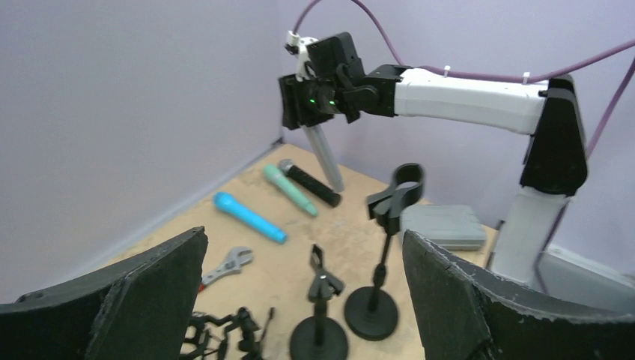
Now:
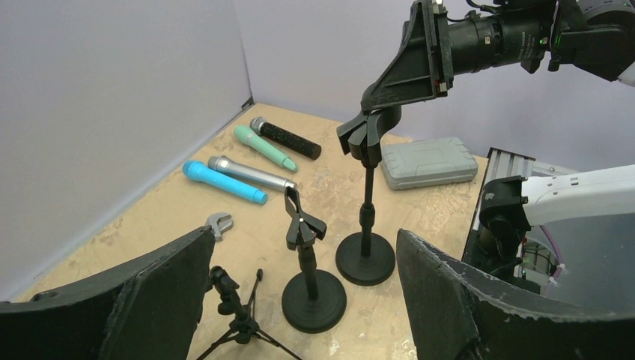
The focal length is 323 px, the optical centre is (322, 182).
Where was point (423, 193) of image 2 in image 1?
hidden
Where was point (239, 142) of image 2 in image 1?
[267, 180]
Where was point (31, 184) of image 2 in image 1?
[84, 199]
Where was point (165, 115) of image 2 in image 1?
[205, 147]
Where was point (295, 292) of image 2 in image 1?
[303, 335]
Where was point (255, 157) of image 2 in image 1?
[279, 197]
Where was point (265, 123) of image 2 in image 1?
[293, 166]
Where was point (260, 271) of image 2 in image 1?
[272, 309]
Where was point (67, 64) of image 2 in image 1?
[135, 100]
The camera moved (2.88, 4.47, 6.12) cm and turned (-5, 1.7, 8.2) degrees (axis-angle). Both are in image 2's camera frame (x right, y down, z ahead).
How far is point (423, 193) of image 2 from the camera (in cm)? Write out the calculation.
Same point in image 1: hidden, so can't triangulate
Estimated depth ≈ 70.7 cm
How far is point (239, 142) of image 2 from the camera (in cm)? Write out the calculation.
Same point in image 1: (267, 180)
Lens distortion: small
Without the rotation = (267, 180) rotated by (5, -1.7, -8.2) degrees = (255, 160)
Shift in y = 160 - 142 = 18 px
Pixels from centre = 160 - 182 = -22 px
Depth = (focal length · move down - pixels from centre · move ahead) / shift = (323 · 4.47 - (-22) · 6.12) / 18 = (1443.81 - (-134.64)) / 18 = 1578.45 / 18 = 87.7 cm
